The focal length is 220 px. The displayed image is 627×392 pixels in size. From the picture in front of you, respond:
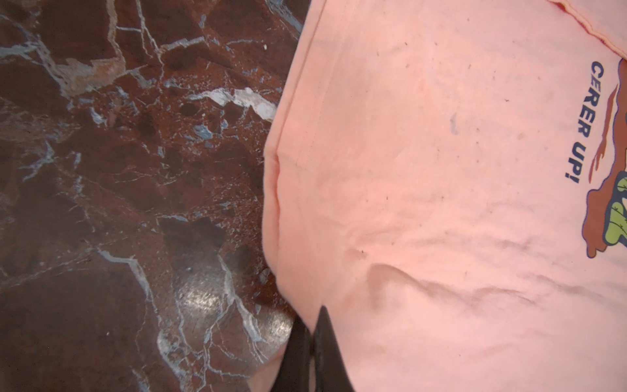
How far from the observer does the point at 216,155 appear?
0.136 m

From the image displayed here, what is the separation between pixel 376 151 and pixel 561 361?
210 millimetres

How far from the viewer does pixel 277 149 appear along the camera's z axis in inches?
5.52

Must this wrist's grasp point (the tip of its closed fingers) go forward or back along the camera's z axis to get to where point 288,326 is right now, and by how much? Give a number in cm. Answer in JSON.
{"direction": "forward", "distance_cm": 4.6}

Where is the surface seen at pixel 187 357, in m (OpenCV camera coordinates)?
(-0.073, 0.090, 0.129)

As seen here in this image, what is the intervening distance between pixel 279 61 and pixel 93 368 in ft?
0.653

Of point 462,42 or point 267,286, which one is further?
point 462,42

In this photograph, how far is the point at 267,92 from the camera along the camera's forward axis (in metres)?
0.142

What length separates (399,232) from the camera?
0.488 ft

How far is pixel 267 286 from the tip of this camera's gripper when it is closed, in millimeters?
52

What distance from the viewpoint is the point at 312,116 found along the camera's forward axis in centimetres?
14.5

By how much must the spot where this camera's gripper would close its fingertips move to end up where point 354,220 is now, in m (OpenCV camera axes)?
(0.029, -0.035, 0.051)

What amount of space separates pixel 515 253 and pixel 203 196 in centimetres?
22.6

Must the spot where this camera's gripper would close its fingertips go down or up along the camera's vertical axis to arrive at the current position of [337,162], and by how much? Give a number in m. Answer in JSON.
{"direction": "up", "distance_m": 0.071}

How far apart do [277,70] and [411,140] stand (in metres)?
0.102

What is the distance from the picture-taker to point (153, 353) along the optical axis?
126 mm

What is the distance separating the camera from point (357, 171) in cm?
14.7

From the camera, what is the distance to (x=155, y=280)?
0.128 m

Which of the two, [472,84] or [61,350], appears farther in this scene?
[472,84]

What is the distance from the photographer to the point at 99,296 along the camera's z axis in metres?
0.122

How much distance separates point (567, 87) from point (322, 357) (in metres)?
0.274

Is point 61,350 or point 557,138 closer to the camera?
point 61,350

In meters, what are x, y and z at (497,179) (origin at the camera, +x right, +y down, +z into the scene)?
(0.141, -0.011, 0.167)

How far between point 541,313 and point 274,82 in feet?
0.827

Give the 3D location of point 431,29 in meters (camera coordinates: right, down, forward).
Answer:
(0.088, -0.114, 0.163)
